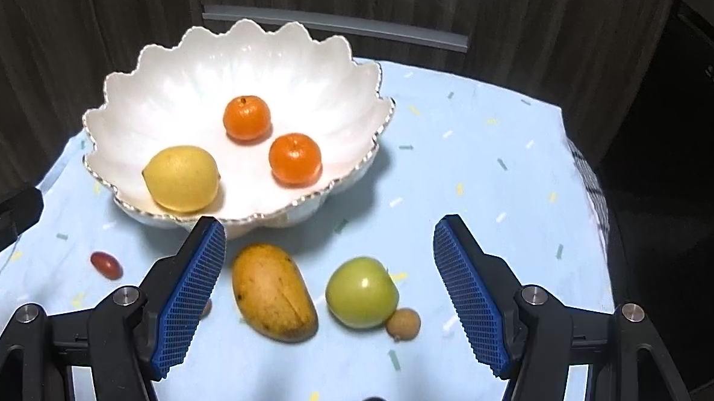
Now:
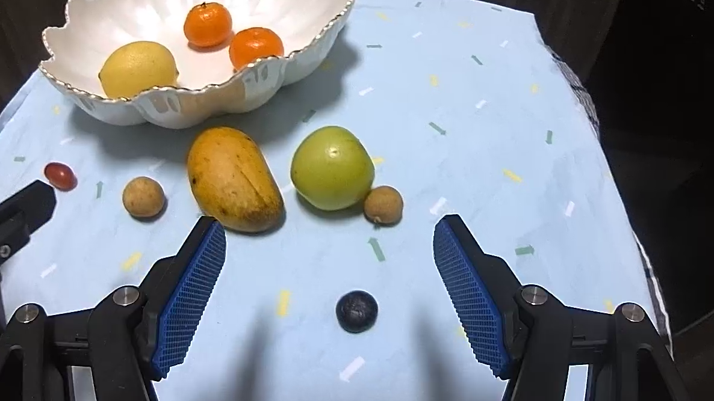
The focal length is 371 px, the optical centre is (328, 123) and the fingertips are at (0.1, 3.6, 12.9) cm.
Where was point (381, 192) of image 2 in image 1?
[403, 315]
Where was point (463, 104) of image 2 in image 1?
[485, 216]
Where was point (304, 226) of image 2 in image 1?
[334, 338]
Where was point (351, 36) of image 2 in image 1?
[384, 135]
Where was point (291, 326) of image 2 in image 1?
out of view
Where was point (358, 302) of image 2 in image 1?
out of view
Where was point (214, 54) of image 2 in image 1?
[252, 149]
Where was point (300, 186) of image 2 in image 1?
[334, 307]
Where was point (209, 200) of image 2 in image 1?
[253, 316]
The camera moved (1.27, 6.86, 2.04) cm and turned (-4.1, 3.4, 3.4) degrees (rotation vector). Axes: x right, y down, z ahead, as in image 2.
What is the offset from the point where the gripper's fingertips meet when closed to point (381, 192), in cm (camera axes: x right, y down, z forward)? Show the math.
Same point in image 1: (403, 315)
Lens distortion: too large to triangulate
Estimated depth ≈ 20.8 cm
Right of the camera = (x - centre x) * depth / focal length = (381 - 328) * 20.8 / 371 = 3.0 cm
Down from the camera = (y - centre y) * depth / focal length = (192 - 123) * 20.8 / 371 = 3.9 cm
Offset = (right, down, depth) - fingertips = (3.0, 3.9, 20.8) - (0.1, 3.6, 12.9) = (2.9, 0.3, 7.9) cm
Is that point where the fingertips would close? no
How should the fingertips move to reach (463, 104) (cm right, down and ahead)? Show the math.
Same point in image 1: (485, 216)
Lens distortion: too large to triangulate
Estimated depth ≈ 29.0 cm
Right of the camera ≈ 11.1 cm
Down from the camera ≈ -1.6 cm
Offset = (right, down, depth) - fingertips = (11.1, -1.6, 29.0) - (0.1, 3.6, 12.9) = (11.0, -5.2, 16.1) cm
Is that point where the fingertips would close? no
